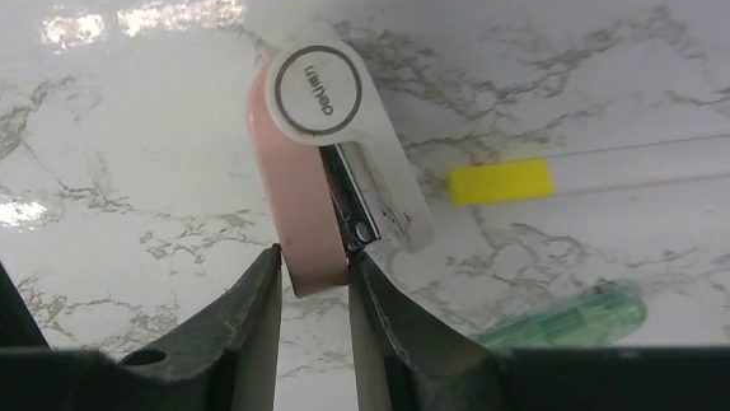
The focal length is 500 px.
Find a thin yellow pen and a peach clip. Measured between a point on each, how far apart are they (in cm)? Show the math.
Thin yellow pen: at (499, 181), depth ≈ 16.0 cm
Peach clip: at (298, 180), depth ≈ 12.7 cm
Difference across the image ≈ 6.3 cm
Depth difference = 16.0 - 12.7 = 3.3 cm
Distance = √(difference across the image² + depth difference²) = √(6.3² + 3.3²) = 7.1 cm
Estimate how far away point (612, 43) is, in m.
0.14
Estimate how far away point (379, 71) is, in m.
0.15
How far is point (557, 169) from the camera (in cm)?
16.3
